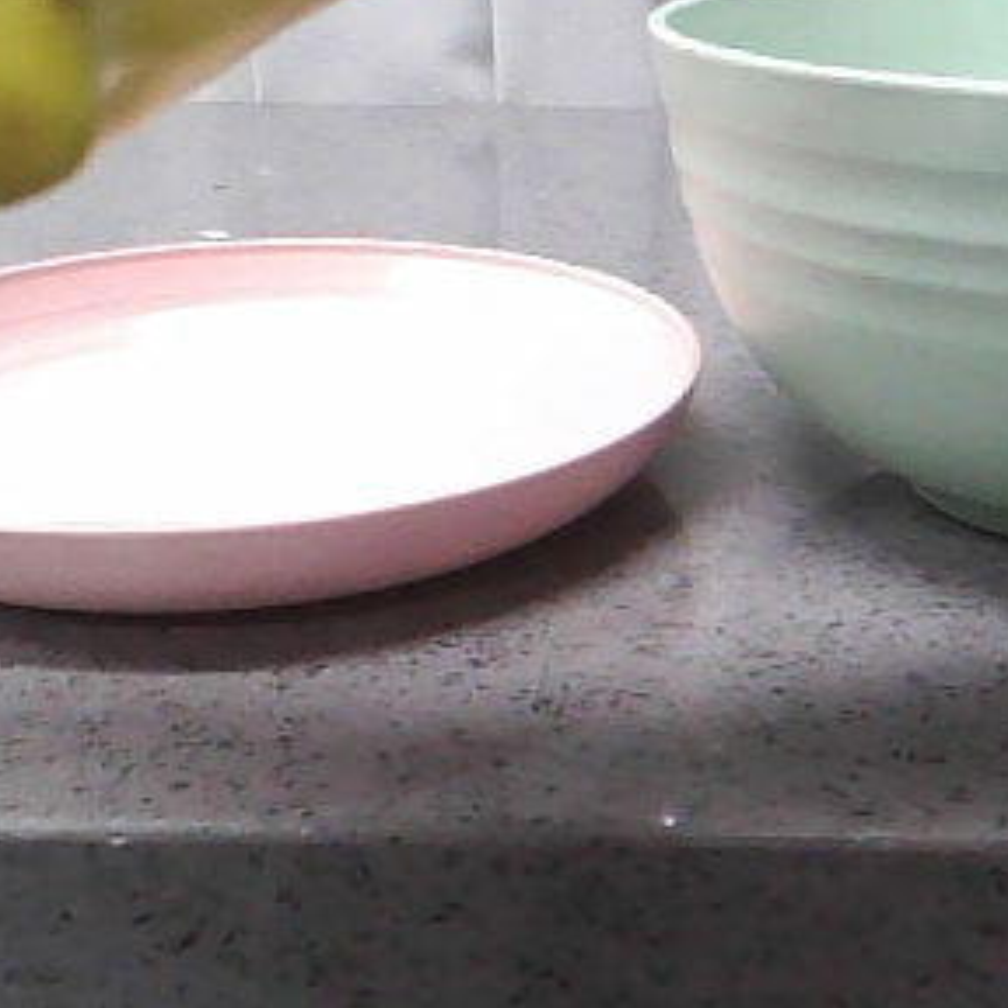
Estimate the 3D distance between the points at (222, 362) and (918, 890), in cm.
26.7
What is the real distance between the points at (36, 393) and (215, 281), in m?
0.058
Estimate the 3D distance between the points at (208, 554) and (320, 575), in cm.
1.9
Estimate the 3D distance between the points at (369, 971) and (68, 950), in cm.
4.6
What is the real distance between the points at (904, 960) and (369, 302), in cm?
26.8
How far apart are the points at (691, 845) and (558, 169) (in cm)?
64.8
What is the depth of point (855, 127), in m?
0.275
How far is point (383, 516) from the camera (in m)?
0.290
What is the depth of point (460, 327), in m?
0.451
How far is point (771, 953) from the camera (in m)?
0.258
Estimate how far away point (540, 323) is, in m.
0.441
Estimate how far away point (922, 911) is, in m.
0.254
